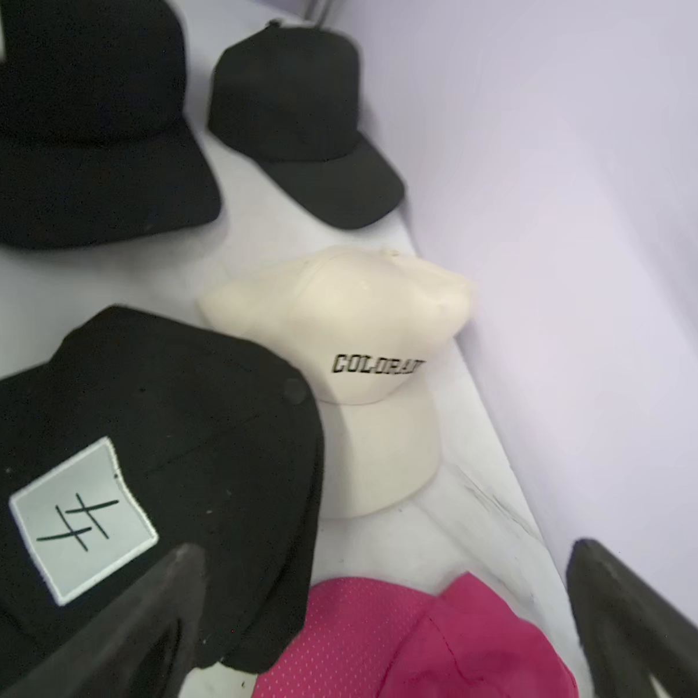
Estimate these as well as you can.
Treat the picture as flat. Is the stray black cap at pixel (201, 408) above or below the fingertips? above
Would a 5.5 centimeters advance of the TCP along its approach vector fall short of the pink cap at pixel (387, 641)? yes
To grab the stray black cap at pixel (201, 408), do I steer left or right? left
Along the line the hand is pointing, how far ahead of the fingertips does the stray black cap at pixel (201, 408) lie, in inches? 4.1 inches
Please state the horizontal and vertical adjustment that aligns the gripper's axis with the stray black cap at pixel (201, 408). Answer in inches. 3.8 inches left, 1.3 inches down
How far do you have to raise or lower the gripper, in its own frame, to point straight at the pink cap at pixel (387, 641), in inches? 7.8 inches down
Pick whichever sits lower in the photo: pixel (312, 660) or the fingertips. pixel (312, 660)
